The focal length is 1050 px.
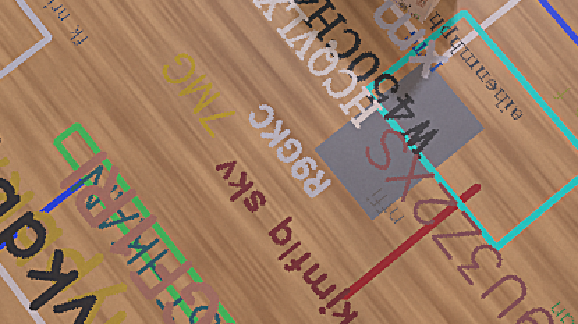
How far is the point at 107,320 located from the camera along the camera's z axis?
502 millimetres

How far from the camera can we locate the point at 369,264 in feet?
1.647

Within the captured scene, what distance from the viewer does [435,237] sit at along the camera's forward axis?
1.650ft

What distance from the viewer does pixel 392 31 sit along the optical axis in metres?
0.513
